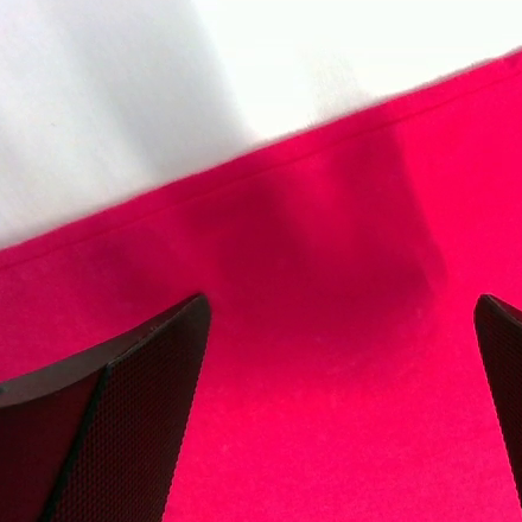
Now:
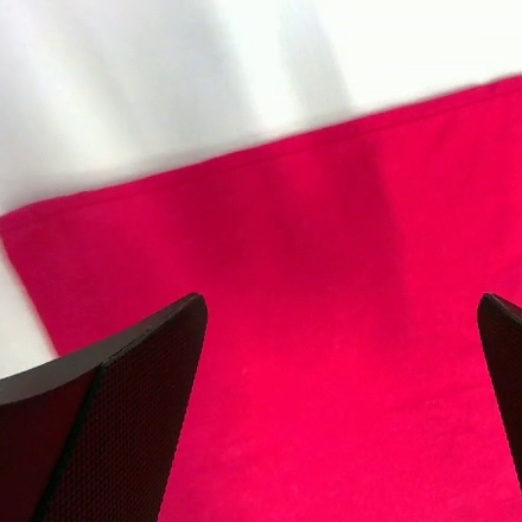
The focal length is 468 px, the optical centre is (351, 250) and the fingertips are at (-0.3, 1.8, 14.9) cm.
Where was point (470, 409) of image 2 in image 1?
[495, 451]
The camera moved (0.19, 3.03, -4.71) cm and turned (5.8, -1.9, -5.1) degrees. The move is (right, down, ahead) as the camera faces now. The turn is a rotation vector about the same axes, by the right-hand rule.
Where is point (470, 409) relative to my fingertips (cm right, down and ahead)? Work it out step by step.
In image 1: (495, 451)
Lens distortion: small
With the camera's turn undone = (495, 451) rotated by (-5.8, 1.9, 5.1) degrees = (498, 526)
Shift in y = 526 - 409 = 117 px
Pixels from centre = 526 - 250 = 276 px
Depth = (focal length * move down - pixels from centre * move ahead) / shift = (468 * 3.03 - 276 * (-4.71)) / 117 = (1418.04 - (-1299.96)) / 117 = 2718 / 117 = 23.2 cm
Right of the camera ~ 6.0 cm
Down from the camera ~ 8.0 cm
Offset = (right, down, depth) - fingertips = (6.0, 8.0, 23.2) - (-0.3, 1.8, 14.9) = (6.3, 6.2, 8.3) cm
If I closed now, would that point be between the fingertips? no
